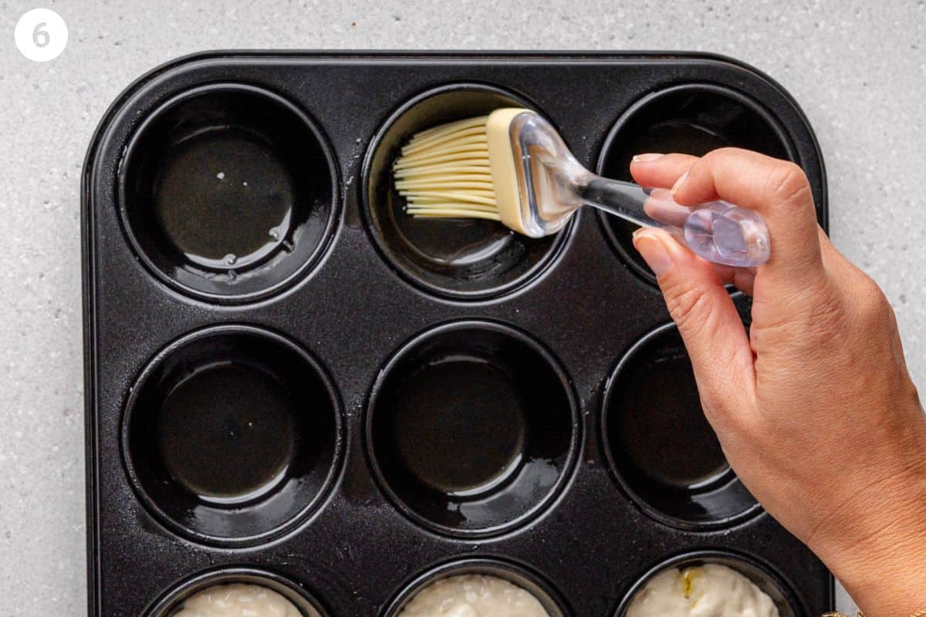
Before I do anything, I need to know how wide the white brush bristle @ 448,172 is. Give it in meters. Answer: Just about 0.036m.
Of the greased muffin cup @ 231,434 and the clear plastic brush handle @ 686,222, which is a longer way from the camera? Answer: The greased muffin cup is more distant.
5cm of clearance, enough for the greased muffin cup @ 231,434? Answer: No.
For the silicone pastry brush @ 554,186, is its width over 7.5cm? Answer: No.
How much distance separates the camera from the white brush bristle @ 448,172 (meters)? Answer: About 0.479m from the camera.
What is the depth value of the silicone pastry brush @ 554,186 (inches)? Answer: 17.6in from the camera.
